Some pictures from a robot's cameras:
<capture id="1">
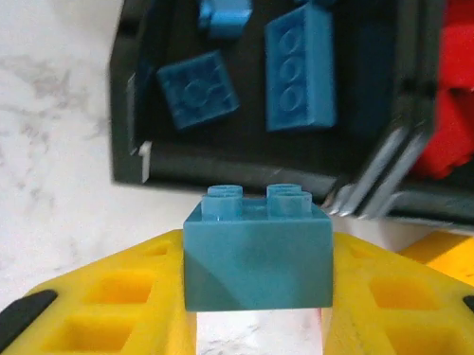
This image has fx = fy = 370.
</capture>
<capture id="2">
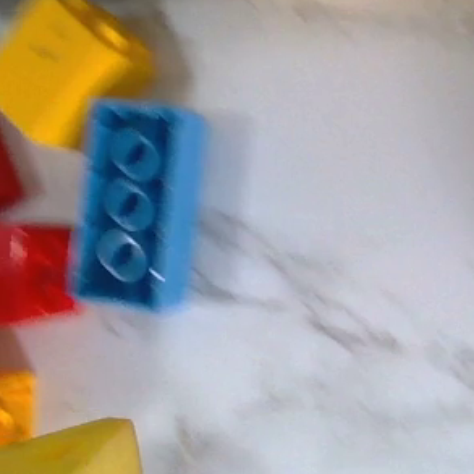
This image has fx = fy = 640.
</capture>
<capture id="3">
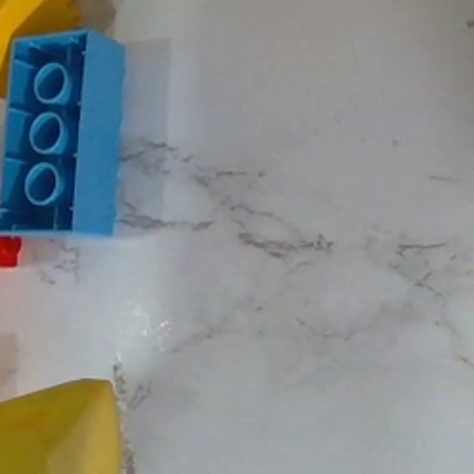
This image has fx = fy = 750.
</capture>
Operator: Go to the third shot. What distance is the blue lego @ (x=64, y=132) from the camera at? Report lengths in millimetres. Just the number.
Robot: 231
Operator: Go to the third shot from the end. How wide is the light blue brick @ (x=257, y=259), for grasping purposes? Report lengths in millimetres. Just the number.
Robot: 32
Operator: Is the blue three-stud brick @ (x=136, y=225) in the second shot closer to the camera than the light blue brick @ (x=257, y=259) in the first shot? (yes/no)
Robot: no
